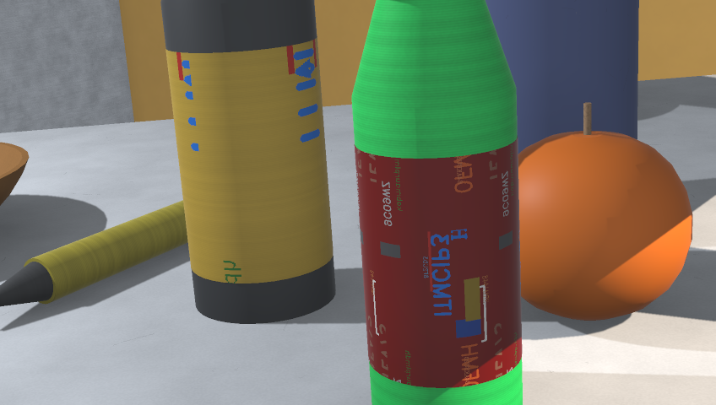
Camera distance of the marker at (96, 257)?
Approximately 39.2 centimeters
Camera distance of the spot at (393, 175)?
Approximately 25.0 centimeters
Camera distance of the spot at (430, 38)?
Approximately 24.3 centimeters
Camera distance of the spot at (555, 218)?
Approximately 30.7 centimeters
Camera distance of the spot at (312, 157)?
Approximately 34.7 centimeters
